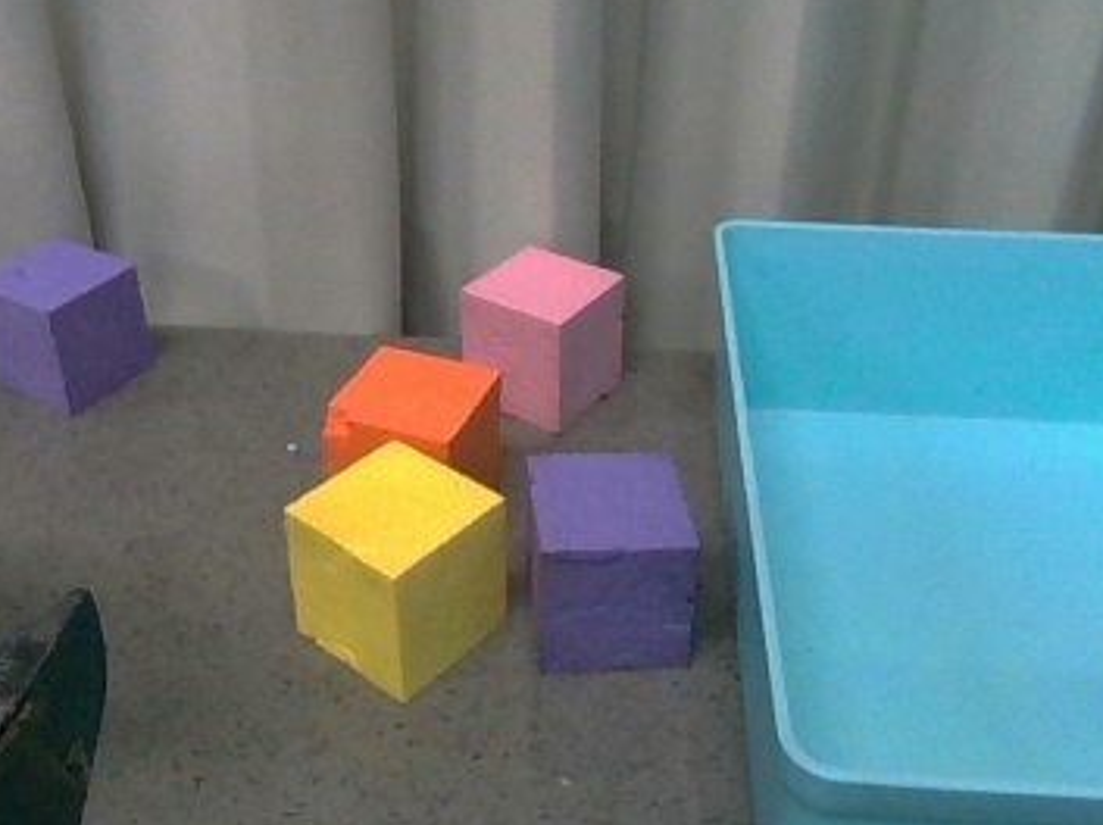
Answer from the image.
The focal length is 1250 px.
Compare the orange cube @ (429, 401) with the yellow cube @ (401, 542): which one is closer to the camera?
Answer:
The yellow cube
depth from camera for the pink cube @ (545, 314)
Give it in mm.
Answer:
597 mm
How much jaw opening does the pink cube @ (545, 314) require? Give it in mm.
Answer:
82 mm
